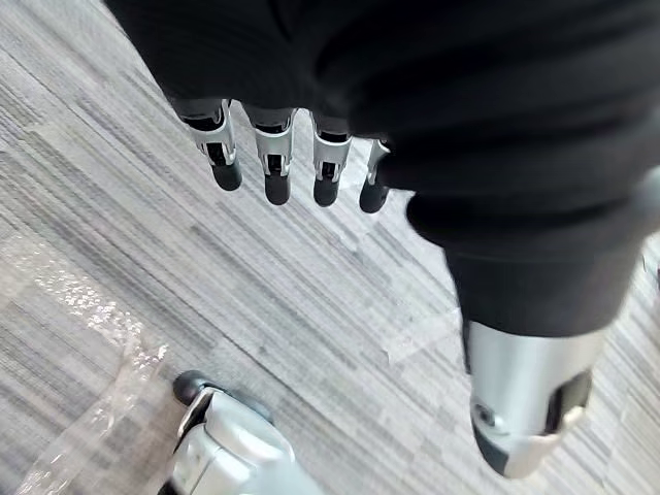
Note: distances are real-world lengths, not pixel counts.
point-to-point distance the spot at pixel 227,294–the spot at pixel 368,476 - 472 mm
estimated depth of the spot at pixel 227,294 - 615 mm
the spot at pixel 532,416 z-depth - 91 mm
